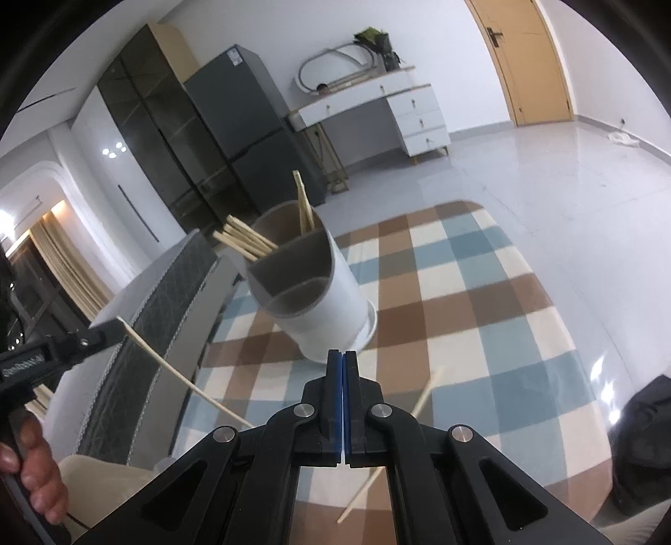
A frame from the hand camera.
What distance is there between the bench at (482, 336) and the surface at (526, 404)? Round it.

~10 cm

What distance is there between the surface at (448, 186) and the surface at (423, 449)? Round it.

~148 cm

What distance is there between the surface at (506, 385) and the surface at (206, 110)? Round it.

~204 cm

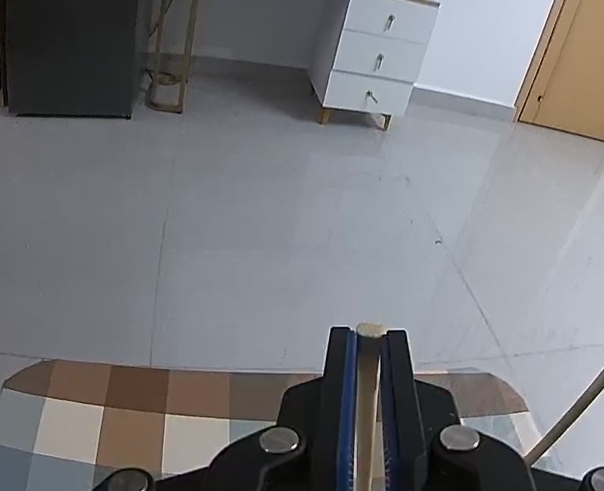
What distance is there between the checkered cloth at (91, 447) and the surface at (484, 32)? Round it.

~236 cm

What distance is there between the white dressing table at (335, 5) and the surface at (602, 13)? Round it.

~159 cm

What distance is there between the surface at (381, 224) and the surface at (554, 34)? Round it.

~167 cm

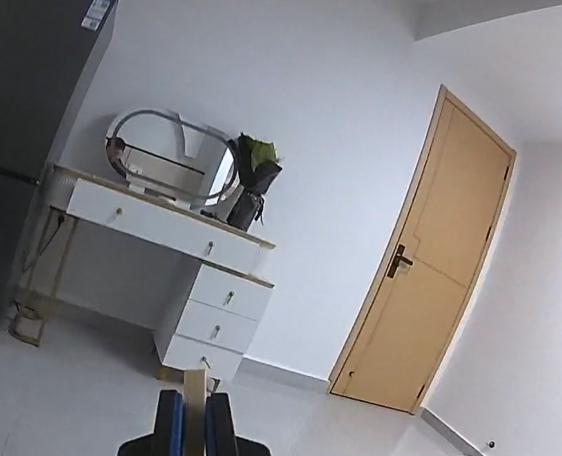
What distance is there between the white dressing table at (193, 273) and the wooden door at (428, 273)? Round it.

~172 cm

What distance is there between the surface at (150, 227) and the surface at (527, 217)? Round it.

~266 cm

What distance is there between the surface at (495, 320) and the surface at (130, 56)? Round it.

~282 cm

